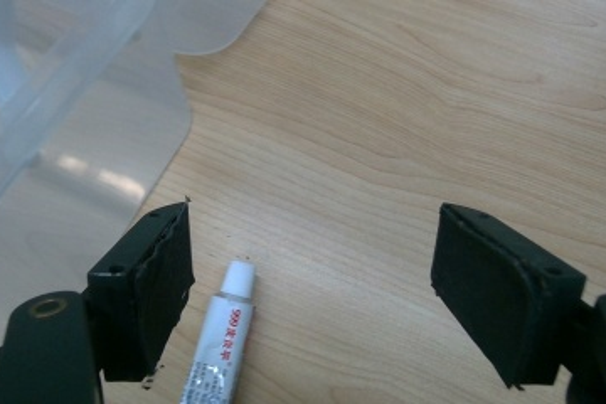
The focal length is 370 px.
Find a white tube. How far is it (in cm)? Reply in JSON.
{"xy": [211, 384], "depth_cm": 15.6}
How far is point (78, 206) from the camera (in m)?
0.201
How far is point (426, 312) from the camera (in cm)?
18.3
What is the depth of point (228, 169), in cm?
21.0
